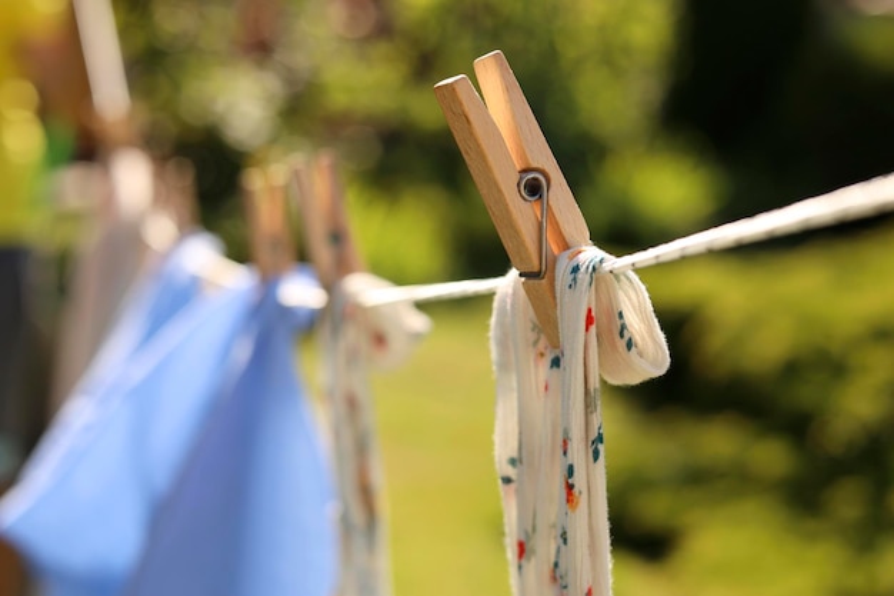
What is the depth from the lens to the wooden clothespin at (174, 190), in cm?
108.1
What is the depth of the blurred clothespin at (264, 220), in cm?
76.7
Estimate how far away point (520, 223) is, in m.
0.509
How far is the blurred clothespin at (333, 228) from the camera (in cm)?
70.8
